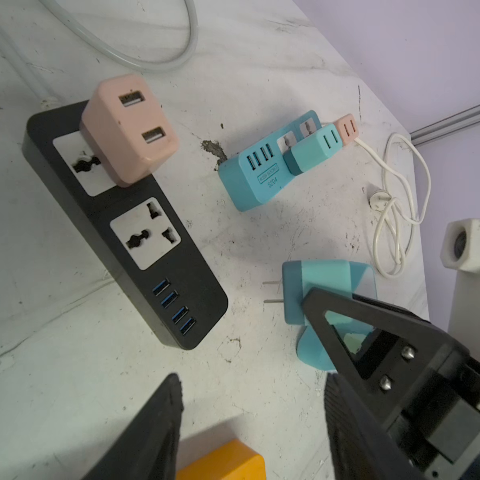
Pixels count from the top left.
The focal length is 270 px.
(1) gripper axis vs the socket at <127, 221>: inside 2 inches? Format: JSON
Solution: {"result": false}
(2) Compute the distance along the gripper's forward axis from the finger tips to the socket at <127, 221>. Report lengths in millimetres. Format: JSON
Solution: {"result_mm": 93}
